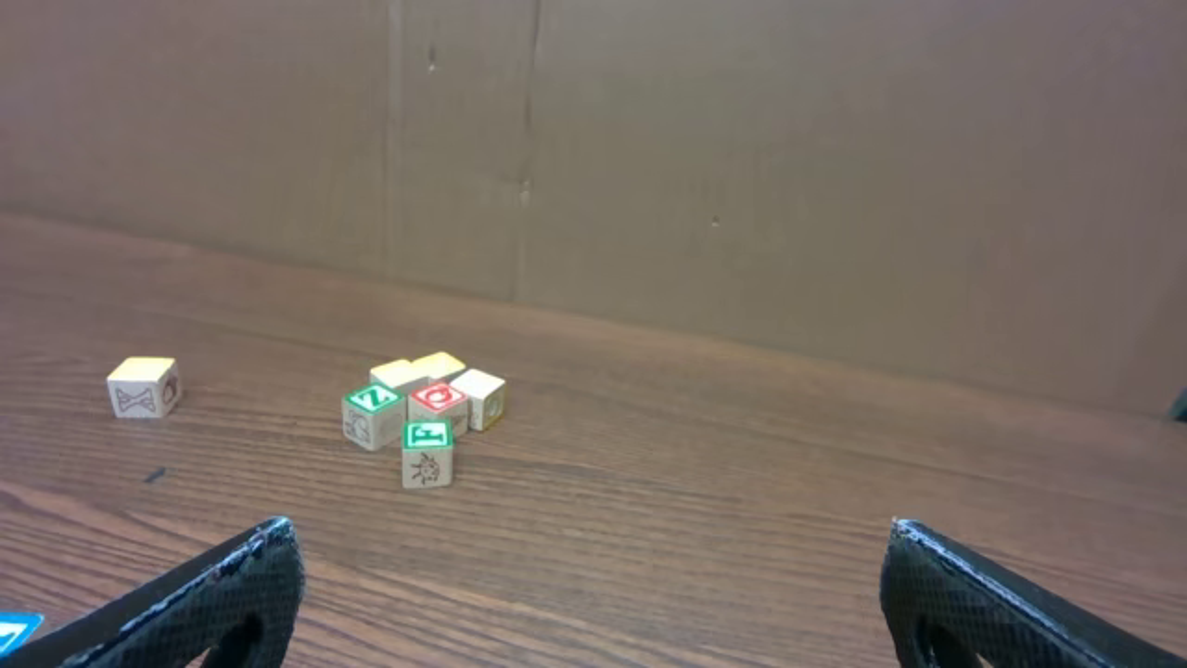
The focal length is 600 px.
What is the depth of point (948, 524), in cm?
40.1
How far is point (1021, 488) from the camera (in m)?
0.45
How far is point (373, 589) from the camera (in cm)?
30.4
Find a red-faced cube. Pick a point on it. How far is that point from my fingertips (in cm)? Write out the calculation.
Where the fingertips would meet: at (586, 552), depth ≈ 9.5 cm
Red-faced cube: at (438, 401), depth ≈ 40.8 cm
Ahead = object depth - fingertip depth = 40.8 - 9.5 = 31.3 cm
Right of the fingertips ≈ -10.1 cm
Down from the fingertips ≈ 1.3 cm
Straight-line distance = √(ahead² + right² + down²) = √(31.3² + (-10.1)² + 1.3²) = 32.9 cm
